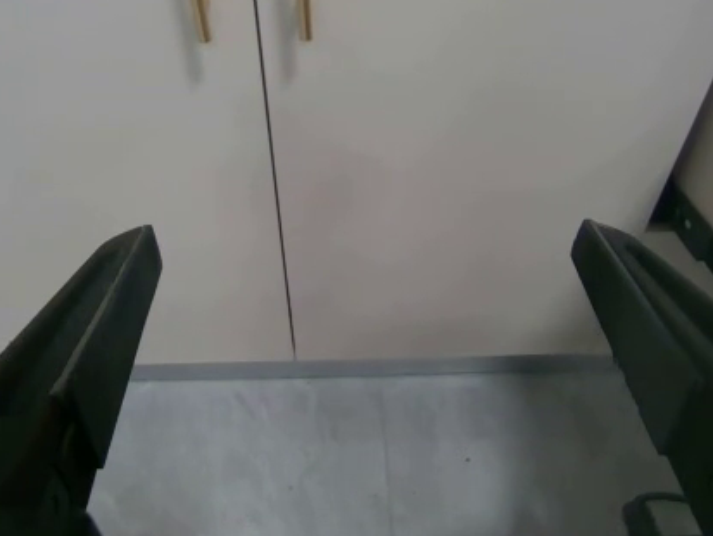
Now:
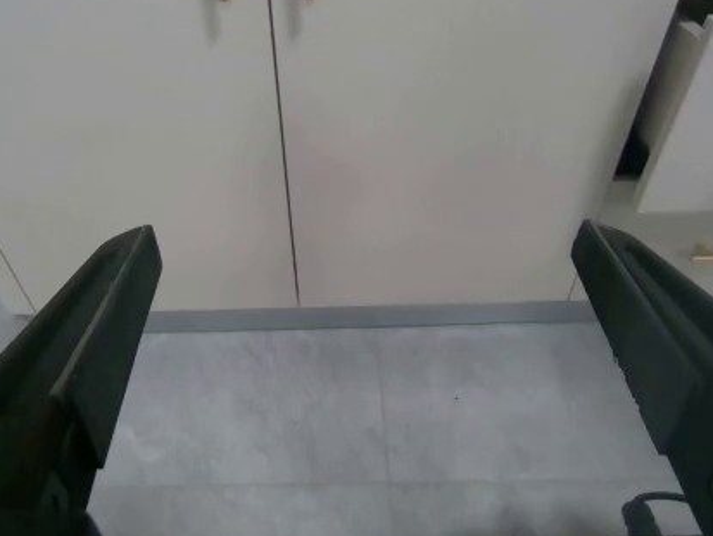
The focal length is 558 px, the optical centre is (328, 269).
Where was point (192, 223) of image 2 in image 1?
[176, 276]
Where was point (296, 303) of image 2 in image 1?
[291, 354]
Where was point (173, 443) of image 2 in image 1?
[158, 511]
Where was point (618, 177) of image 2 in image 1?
[658, 221]
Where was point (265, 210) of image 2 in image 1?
[257, 262]
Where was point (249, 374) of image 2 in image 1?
[242, 429]
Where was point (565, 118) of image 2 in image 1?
[595, 165]
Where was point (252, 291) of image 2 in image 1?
[245, 344]
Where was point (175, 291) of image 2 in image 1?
[160, 340]
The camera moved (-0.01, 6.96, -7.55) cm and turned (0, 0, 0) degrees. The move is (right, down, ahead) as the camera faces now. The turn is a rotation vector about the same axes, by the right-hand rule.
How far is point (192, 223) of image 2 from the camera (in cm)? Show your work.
In image 1: (176, 276)
Lens distortion: small
With the camera's turn undone = (176, 276) rotated by (0, 0, 0) degrees = (176, 276)
Parallax in y = 276 − 223 = 53 px
Pixels from centre = 276 − 269 = 7 px
Depth = (focal length × move down − pixels from centre × move ahead) ÷ parallax = (558 × 6.96 − 7 × (-7.55)) ÷ 53 = (3883.68 − (-52.85)) ÷ 53 = 3936.53 ÷ 53 = 74.3 cm
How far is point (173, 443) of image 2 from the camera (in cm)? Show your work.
In image 1: (158, 511)
Lens distortion: small
With the camera's turn undone = (158, 511) rotated by (0, 0, 0) degrees = (158, 511)
Parallax in y = 511 − 443 = 68 px
Pixels from centre = 511 − 269 = 242 px
Depth = (focal length × move down − pixels from centre × move ahead) ÷ parallax = (558 × 6.96 − 242 × (-7.55)) ÷ 68 = (3883.68 − (-1827.1)) ÷ 68 = 5710.78 ÷ 68 = 84.0 cm
